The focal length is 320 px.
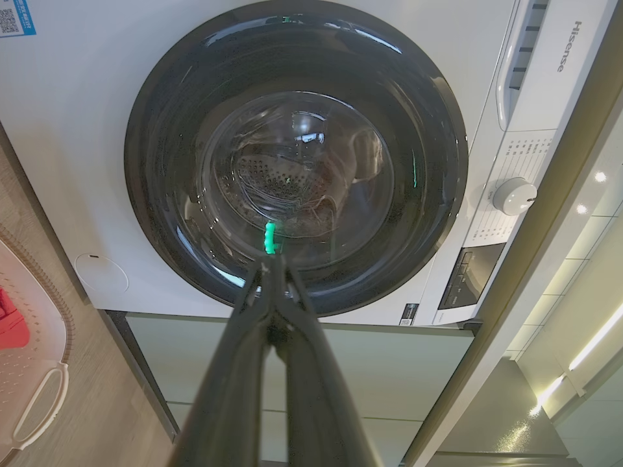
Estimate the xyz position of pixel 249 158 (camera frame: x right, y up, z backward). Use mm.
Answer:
(-94, 114, -475)

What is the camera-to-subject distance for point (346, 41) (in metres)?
0.329

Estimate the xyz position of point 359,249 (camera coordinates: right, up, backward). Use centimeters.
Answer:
(7.7, -2.5, -52.9)

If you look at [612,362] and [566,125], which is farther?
[612,362]

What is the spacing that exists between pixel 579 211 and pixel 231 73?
19.65 inches

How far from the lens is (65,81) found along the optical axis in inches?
15.34

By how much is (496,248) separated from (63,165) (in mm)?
703

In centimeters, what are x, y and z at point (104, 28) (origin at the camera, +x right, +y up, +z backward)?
(-25.3, 25.3, -35.3)

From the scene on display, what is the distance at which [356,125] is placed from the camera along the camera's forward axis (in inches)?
16.88

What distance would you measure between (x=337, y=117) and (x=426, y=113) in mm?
111

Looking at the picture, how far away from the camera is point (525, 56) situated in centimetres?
36.6

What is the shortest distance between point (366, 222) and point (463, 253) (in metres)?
0.171

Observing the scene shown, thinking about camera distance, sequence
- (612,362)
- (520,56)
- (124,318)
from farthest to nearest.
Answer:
1. (612,362)
2. (124,318)
3. (520,56)

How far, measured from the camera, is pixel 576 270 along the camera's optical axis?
114.4 centimetres

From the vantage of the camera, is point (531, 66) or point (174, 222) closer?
point (531, 66)

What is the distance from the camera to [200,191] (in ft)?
1.562

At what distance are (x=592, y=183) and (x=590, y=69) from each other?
0.141m

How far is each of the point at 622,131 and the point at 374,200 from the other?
29.9 cm

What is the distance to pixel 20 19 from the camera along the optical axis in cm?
34.5

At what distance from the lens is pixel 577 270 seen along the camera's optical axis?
3.737 ft

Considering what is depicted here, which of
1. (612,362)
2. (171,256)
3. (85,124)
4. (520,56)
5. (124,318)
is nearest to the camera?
(520,56)

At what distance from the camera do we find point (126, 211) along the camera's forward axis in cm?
50.7

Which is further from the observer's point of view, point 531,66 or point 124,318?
point 124,318
